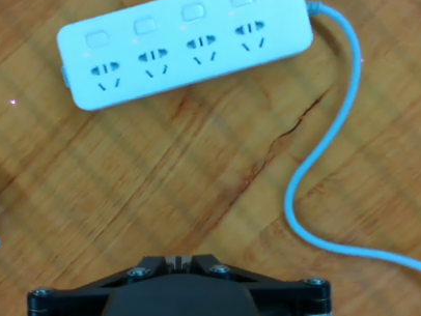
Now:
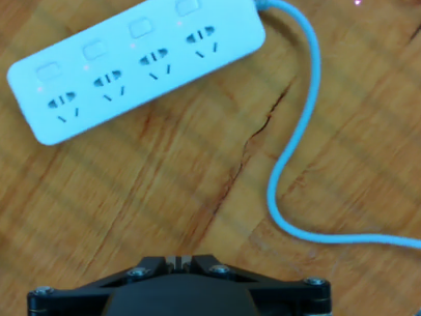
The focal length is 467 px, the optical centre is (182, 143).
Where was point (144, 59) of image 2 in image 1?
[191, 43]
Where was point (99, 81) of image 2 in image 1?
[144, 56]
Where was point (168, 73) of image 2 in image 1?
[212, 60]
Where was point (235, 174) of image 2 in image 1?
[258, 170]
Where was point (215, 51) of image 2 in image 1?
[260, 46]
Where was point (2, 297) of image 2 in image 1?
[9, 251]
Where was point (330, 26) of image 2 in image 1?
[374, 42]
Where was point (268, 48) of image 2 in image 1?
[310, 53]
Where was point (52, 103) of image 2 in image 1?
[95, 69]
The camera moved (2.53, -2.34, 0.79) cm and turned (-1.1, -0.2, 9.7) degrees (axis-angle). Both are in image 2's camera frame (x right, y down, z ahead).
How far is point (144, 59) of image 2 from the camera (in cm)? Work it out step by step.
Match in image 1: (191, 43)
Lens distortion: small
Without the rotation = (191, 43) rotated by (1.1, 0.2, -9.7) degrees = (175, 33)
Disparity in x = 175 - 144 = 31 px
Pixels from centre = 175 - 182 = -7 px
Depth = (focal length · move right - pixels from centre · move ahead) / disparity = (467 · 2.53 - (-7) · 0.79) / 31 = (1181.51 - (-5.53)) / 31 = 1187.04 / 31 = 38.3 cm
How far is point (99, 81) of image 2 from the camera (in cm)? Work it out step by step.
Match in image 1: (144, 56)
Lens distortion: small
Without the rotation = (144, 56) rotated by (1.1, 0.2, -9.7) degrees = (131, 54)
Disparity in x = 131 - 99 = 32 px
Pixels from centre = 131 - 182 = -51 px
Depth = (focal length · move right - pixels from centre · move ahead) / disparity = (467 · 2.53 - (-51) · 0.79) / 32 = (1181.51 - (-40.29)) / 32 = 1221.8 / 32 = 38.2 cm
